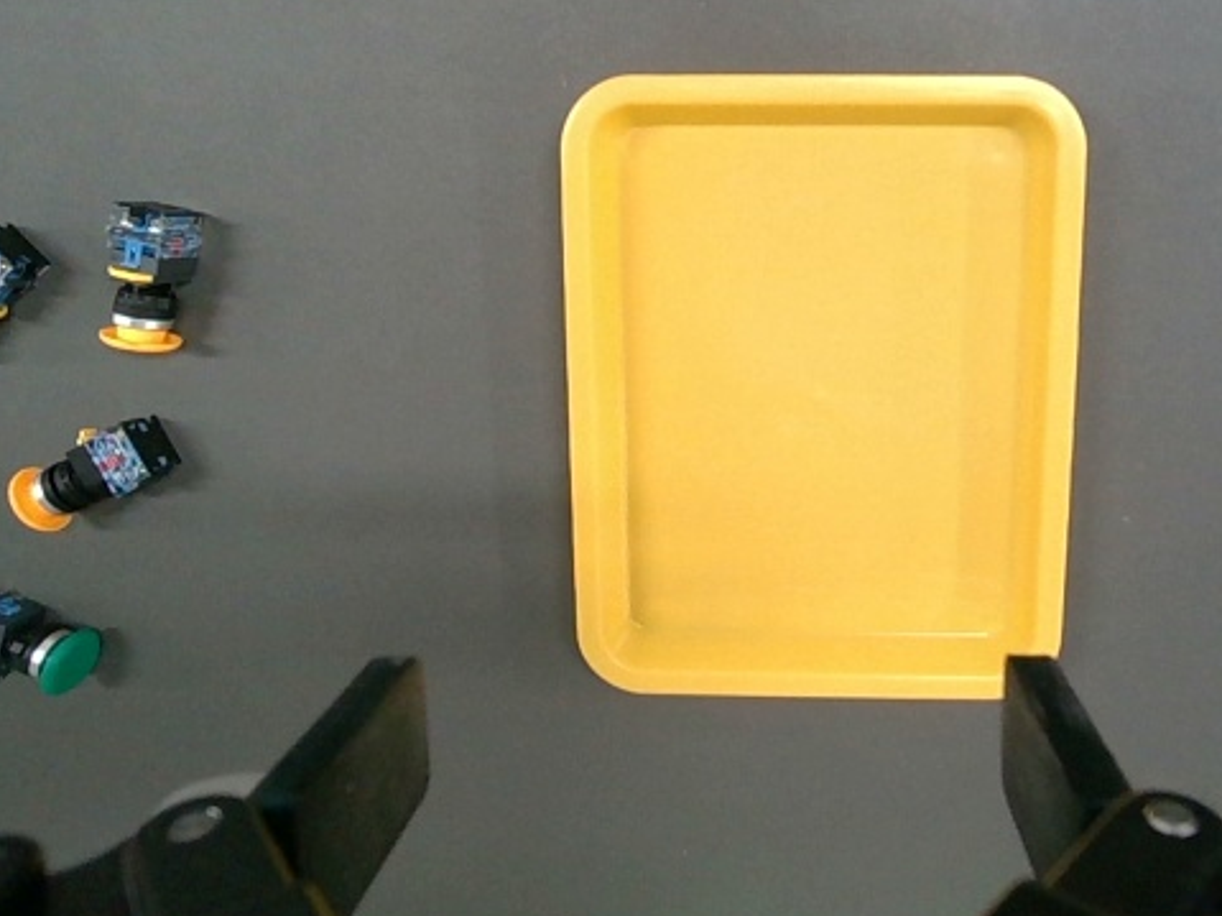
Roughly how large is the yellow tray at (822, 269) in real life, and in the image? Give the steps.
Physical size: about 33.2 cm
Opposite edges: (822, 77), (822, 695)
Size in the image = 695 - 77 = 618 px
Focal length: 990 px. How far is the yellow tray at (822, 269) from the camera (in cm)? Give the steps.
Depth = focal length * physical size / size in the image = 990 * 33.2 / 618 = 53.2 cm
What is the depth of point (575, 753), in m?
0.588
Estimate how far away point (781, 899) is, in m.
0.596
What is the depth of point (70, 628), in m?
0.581
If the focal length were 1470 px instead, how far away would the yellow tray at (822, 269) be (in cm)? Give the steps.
Depth = focal length * physical size / size in the image = 1470 * 33.2 / 618 = 79.0 cm
